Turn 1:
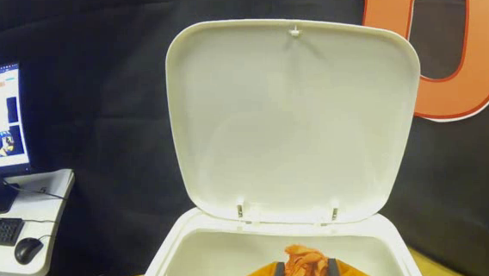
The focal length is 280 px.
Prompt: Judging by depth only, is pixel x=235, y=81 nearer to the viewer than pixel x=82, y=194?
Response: Yes.

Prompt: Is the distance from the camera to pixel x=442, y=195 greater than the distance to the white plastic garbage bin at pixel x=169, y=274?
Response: Yes.

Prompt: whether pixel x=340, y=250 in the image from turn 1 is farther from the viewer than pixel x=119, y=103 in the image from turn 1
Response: No.

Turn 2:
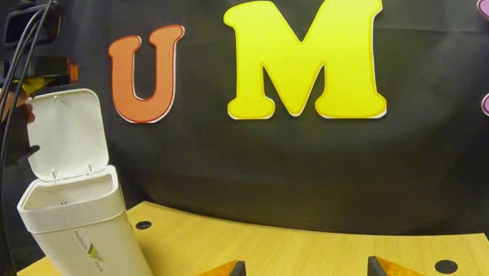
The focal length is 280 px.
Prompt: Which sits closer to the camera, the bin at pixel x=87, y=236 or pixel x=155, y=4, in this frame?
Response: The bin at pixel x=87, y=236.

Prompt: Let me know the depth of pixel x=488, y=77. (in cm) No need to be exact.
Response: 37 cm.

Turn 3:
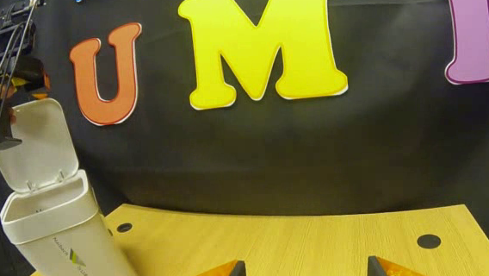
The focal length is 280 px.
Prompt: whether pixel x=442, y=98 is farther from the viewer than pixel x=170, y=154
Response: No.

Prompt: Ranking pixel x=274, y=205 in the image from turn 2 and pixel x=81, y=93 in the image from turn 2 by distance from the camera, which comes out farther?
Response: Pixel x=274, y=205 in the image from turn 2.

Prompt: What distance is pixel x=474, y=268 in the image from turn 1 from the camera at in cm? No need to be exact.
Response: 30 cm.

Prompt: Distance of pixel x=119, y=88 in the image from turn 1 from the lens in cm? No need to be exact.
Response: 83 cm.

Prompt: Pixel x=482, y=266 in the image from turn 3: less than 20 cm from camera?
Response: No.

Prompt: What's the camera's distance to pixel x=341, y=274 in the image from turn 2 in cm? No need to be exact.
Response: 50 cm.

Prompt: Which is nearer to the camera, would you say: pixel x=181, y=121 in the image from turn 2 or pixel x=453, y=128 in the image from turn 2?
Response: Pixel x=453, y=128 in the image from turn 2.

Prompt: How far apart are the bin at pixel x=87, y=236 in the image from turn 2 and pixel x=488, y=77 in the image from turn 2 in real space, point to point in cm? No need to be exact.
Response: 81 cm.

